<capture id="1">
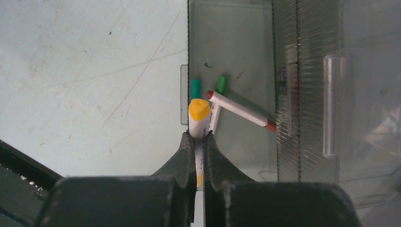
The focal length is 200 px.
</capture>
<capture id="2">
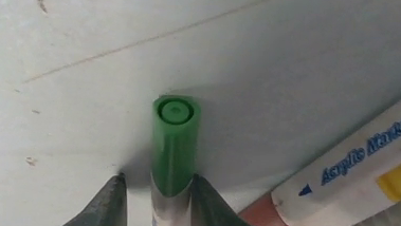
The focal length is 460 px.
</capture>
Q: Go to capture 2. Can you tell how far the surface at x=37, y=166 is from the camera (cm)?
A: 14.2 cm
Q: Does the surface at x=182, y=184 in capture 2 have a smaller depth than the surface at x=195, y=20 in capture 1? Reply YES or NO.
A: YES
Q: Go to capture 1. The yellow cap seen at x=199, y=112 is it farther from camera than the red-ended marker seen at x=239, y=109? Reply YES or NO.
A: NO
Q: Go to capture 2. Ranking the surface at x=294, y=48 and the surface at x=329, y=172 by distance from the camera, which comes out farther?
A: the surface at x=329, y=172
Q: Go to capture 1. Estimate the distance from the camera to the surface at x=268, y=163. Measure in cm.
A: 30.8 cm
